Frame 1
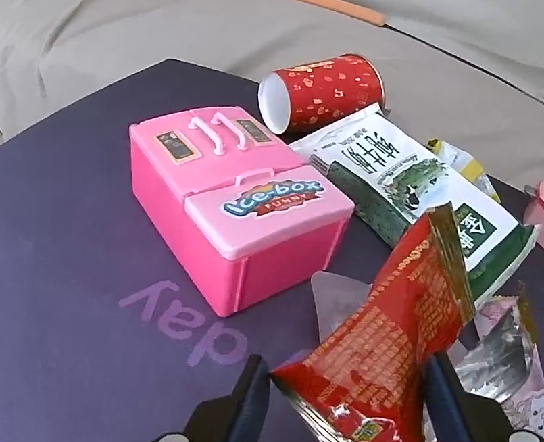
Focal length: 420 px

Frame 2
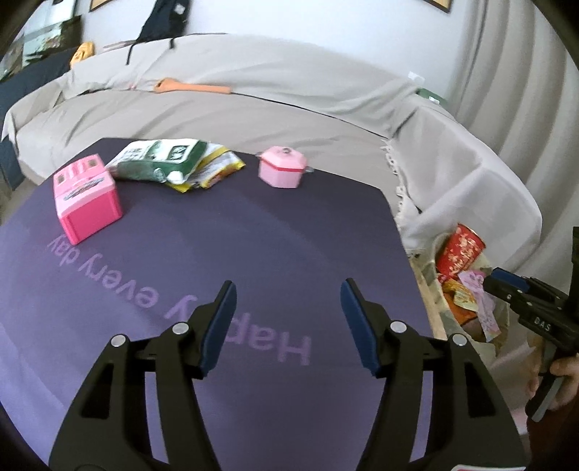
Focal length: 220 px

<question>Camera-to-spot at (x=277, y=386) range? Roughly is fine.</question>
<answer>Roughly 12 cm</answer>
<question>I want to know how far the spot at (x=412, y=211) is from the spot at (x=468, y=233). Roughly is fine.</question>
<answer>Roughly 16 cm</answer>
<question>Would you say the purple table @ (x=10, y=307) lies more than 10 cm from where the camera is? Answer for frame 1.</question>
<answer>Yes</answer>
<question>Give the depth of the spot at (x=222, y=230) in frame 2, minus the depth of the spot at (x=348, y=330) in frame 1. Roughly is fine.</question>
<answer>11 cm</answer>
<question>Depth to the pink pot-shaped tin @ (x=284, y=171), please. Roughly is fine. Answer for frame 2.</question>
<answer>Roughly 28 cm</answer>
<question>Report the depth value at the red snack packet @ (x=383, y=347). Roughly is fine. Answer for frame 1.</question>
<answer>Roughly 11 cm</answer>
